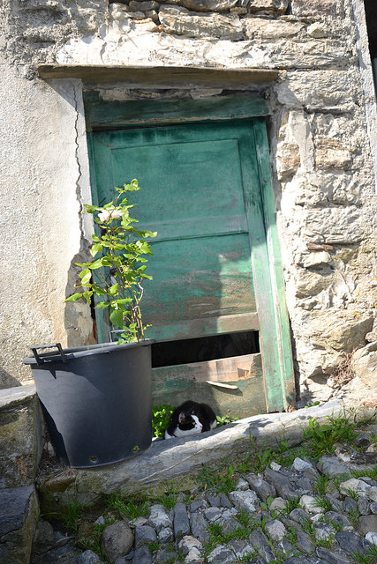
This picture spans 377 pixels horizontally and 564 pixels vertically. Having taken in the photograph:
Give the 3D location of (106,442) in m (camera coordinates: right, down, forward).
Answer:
(-0.36, 0.71, 2.04)

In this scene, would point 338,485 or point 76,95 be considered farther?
point 76,95

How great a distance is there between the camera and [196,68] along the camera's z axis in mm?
2697

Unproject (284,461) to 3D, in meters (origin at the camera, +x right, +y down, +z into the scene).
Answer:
(0.47, 0.88, 2.28)

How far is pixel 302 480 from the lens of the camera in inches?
83.4

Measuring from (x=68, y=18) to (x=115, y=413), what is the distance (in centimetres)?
221

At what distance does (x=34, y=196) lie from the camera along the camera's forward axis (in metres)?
2.54

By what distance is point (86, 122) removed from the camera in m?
2.77

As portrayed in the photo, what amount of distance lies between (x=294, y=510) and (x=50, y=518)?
1.05 meters

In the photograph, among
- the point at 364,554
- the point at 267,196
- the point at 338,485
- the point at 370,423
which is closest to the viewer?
the point at 364,554

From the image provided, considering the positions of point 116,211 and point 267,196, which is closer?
point 116,211

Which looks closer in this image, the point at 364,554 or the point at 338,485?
the point at 364,554

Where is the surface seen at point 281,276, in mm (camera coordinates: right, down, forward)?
(591, -37, 2957)

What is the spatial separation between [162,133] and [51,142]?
726 mm

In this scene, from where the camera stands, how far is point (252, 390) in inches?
116

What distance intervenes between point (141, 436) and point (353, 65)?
261 centimetres

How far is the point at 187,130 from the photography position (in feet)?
9.82

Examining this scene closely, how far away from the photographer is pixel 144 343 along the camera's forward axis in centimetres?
216

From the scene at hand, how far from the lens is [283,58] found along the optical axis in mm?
2879

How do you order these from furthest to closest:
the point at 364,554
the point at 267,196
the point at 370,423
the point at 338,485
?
the point at 267,196 > the point at 370,423 > the point at 338,485 > the point at 364,554

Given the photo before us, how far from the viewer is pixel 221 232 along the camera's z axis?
2973 millimetres

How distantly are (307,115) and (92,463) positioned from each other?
2.35 meters

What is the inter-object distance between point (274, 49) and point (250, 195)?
90 centimetres
